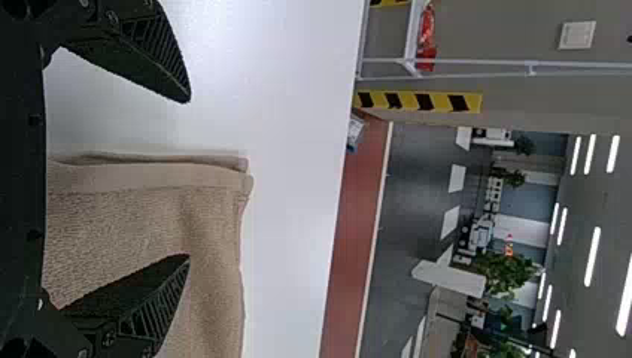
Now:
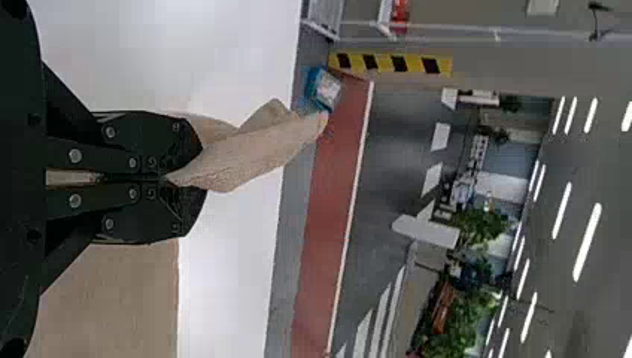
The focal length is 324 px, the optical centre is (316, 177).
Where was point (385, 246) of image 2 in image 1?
[405, 295]
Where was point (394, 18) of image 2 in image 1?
[419, 55]
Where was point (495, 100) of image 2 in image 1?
[508, 142]
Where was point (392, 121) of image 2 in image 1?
[410, 162]
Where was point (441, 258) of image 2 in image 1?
[462, 307]
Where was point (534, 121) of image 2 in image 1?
[549, 162]
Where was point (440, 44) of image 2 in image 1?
[469, 79]
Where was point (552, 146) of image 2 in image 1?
[571, 188]
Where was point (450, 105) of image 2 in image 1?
[464, 146]
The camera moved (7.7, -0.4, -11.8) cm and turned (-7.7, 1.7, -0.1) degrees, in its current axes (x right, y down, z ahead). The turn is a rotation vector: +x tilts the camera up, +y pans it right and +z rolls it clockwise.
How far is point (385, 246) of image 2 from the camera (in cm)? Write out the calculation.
Match in image 1: (405, 295)
Lens distortion: small
Without the rotation = (405, 295) rotated by (7.7, -1.7, 0.1) degrees = (391, 247)
Disparity in x = 391 − 385 = 6 px, too small to triangulate
Depth by eye ≈ 473.2 cm
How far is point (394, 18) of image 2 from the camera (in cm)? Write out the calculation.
Match in image 1: (419, 55)
Lens distortion: small
Without the rotation = (419, 55) rotated by (7.7, -1.7, 0.1) degrees = (415, 4)
Disparity in x = 415 − 394 = 21 px
Pixels from centre = 415 − 316 = 99 px
Depth = (focal length × move right − pixels from centre × move ahead) ÷ disparity = (324 × 7.7 − 99 × (-11.8)) ÷ 21 = (2494.8 − (-1168.2)) ÷ 21 = 3663 ÷ 21 = 174.4 cm
